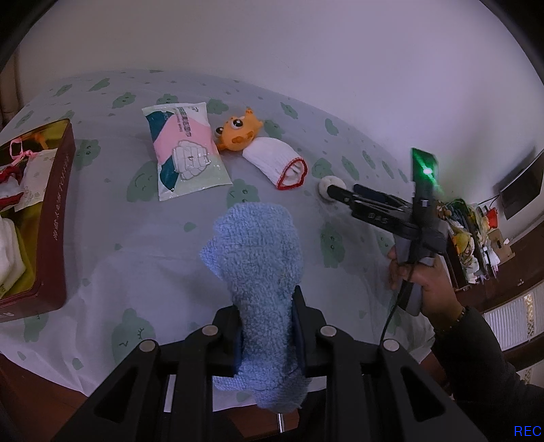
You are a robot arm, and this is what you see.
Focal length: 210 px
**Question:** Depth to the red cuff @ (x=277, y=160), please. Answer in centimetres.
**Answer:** 27.1

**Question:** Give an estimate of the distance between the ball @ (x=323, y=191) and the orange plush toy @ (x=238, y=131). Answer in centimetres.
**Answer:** 15.3

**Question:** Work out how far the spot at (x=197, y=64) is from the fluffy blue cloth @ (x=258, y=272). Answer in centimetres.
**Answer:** 52.7

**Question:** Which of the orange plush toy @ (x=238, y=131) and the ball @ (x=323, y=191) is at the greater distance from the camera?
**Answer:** ball

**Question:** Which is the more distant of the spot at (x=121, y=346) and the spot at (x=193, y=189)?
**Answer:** spot at (x=193, y=189)

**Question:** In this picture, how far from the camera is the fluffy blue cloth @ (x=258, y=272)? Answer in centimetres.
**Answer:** 10.5

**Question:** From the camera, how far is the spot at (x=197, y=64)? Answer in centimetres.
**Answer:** 35.7

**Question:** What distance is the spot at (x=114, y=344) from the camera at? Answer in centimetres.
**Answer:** 11.9

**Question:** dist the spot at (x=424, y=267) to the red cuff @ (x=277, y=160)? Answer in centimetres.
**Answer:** 23.7

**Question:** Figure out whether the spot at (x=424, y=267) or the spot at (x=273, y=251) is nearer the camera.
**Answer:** spot at (x=273, y=251)

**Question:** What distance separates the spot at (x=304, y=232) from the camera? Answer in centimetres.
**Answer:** 25.9

